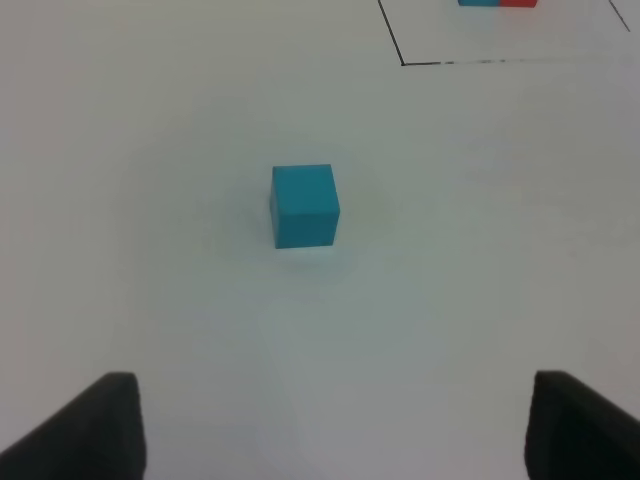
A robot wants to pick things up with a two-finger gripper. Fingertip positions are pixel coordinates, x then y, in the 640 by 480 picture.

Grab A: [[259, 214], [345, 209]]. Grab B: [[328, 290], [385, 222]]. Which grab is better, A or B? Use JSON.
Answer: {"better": "A", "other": "misses"}

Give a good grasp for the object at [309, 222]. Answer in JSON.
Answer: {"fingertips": [[258, 217], [346, 212]]}

